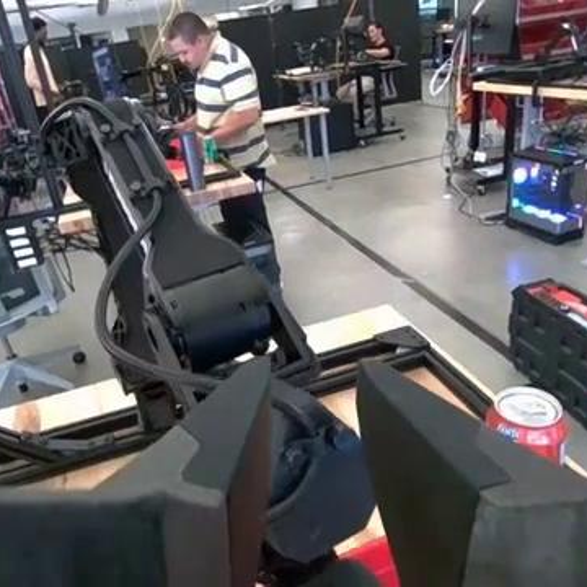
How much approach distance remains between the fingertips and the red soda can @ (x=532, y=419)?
~286 mm

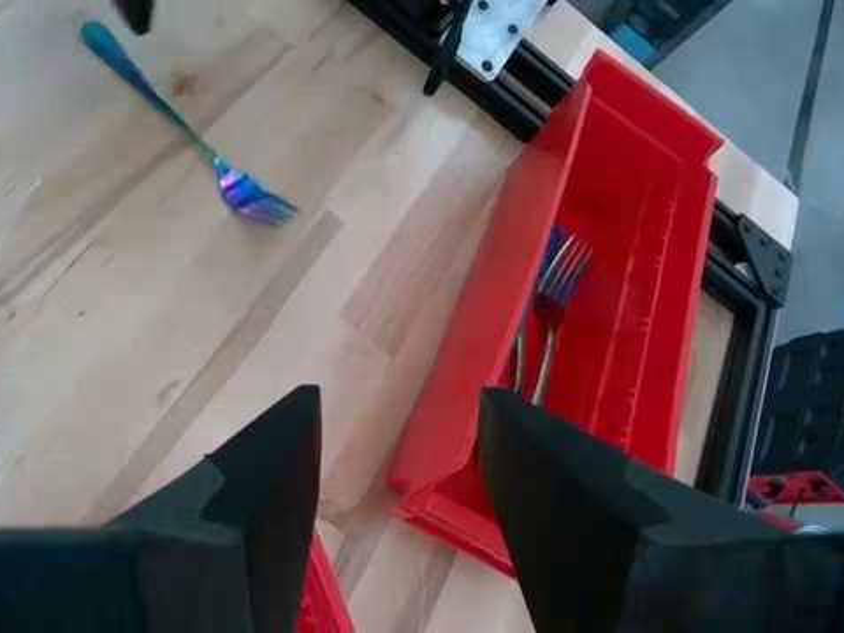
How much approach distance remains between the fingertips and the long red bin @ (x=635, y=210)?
~310 mm

